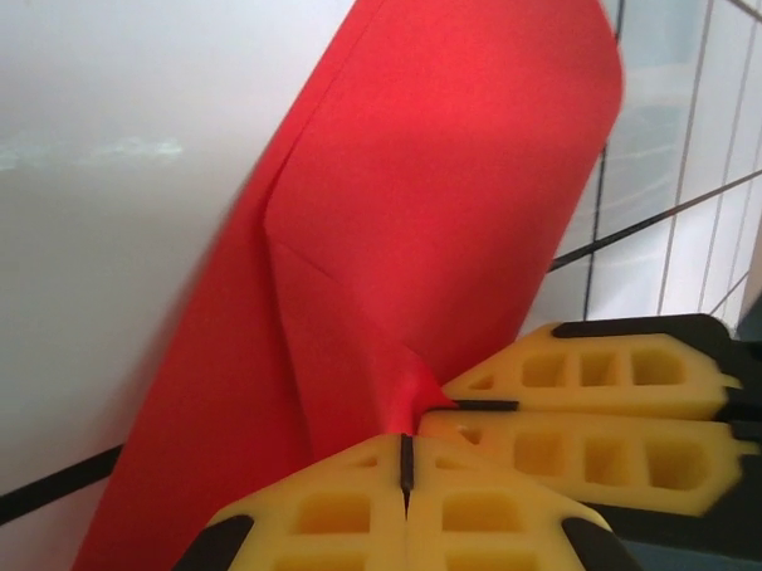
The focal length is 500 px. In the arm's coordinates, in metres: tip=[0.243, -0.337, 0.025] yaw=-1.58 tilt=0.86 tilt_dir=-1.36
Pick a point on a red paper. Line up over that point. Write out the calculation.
Red paper: at (386, 244)
Going straight down, the gripper lands at: (360, 434)
Offset right in the picture: about 0.010 m
Offset up in the picture: about 0.038 m
Picture right, in the arm's axes = (cos(yaw), sin(yaw)) = (cos(-1.58), sin(-1.58)) = (-0.009, -1.000)
Picture up, in the arm's axes = (-sin(yaw), cos(yaw)) = (1.000, -0.009)
Move = offset right * picture right + offset up * picture up = 0.010 * (-0.009, -1.000) + 0.038 * (1.000, -0.009) = (0.038, -0.010) m
New position = tip + move = (0.243, -0.337) + (0.038, -0.010) = (0.281, -0.347) m
Distance to move = sqrt(0.038^2 + (-0.010)^2) = 0.039 m
Lined up to begin with (within 0.02 m)? 0.039 >= 0.02, so no
